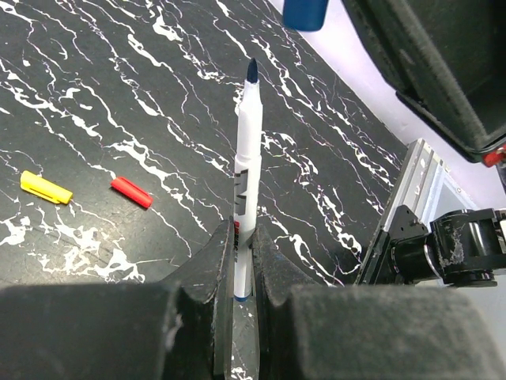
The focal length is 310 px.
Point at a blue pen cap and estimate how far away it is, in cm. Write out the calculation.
Pixel: (303, 15)
Opposite edges: (283, 15), (324, 15)
Span in pixels = 324 − 283 = 41 px
True span ≈ 1.0 cm
Distance from the camera = focal length × true span ÷ span in pixels = 310 × 1.0 ÷ 41 = 7.6 cm
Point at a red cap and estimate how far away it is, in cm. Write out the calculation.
Pixel: (120, 184)
Opposite edges: (114, 179), (150, 203)
Span in pixels = √((150 − 114)² + (203 − 179)²) = 43 px
True span ≈ 4.1 cm
Distance from the camera = focal length × true span ÷ span in pixels = 310 × 4.1 ÷ 43 = 29.6 cm
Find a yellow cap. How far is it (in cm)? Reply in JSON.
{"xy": [34, 184], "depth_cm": 26.3}
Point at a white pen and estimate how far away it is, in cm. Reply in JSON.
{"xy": [248, 158], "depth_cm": 11.1}
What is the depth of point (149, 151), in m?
0.335
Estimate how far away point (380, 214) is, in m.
0.485
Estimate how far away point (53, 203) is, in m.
0.273
